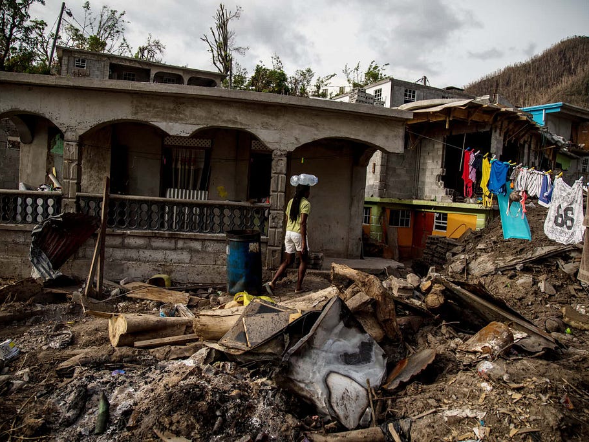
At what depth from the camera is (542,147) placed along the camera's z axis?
60.3 feet

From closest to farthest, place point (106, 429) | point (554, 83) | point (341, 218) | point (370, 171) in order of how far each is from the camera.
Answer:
point (106, 429)
point (341, 218)
point (370, 171)
point (554, 83)

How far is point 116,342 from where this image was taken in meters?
4.70

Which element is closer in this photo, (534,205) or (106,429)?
(106,429)

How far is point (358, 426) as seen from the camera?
3.68 meters

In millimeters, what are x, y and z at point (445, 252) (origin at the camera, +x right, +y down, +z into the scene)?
(4869, 997, 12264)

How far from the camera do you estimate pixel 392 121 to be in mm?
8810

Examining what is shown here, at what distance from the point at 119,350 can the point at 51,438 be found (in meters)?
1.27

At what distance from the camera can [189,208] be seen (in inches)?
324

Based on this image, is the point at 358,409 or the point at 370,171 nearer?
the point at 358,409

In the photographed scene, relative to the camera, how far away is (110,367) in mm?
4316

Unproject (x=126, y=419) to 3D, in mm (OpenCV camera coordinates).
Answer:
(-1587, 1872, 3577)

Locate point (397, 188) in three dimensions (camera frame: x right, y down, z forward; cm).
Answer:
(490, -154, 1815)

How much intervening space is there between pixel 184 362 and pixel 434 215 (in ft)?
46.7

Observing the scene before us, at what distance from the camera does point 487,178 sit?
11175 mm

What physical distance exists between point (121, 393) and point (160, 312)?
224 cm

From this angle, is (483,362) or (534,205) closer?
(483,362)

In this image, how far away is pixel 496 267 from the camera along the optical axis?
867 cm

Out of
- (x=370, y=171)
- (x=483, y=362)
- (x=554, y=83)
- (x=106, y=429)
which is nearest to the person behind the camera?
(x=106, y=429)

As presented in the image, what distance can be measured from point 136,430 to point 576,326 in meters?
6.12

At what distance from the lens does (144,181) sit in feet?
32.6

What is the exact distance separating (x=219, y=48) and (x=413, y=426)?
22.4m

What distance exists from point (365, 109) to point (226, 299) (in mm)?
5004
